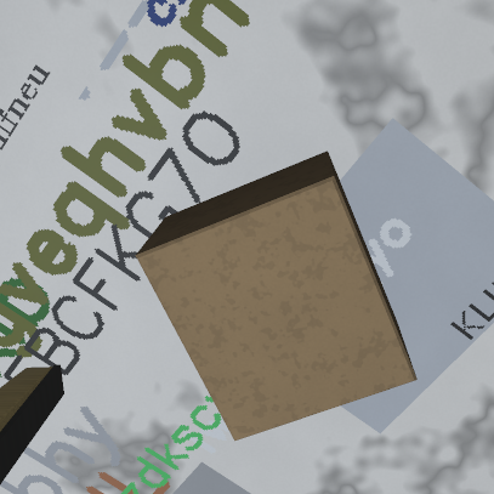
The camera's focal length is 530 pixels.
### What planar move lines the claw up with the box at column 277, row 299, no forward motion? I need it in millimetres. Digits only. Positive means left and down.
4, -1

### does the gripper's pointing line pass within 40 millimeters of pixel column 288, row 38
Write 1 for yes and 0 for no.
0

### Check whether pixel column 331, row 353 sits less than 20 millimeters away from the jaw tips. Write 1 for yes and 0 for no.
0

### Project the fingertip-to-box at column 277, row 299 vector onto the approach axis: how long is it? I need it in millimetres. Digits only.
36

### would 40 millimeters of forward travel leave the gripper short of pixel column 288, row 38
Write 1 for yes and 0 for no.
1

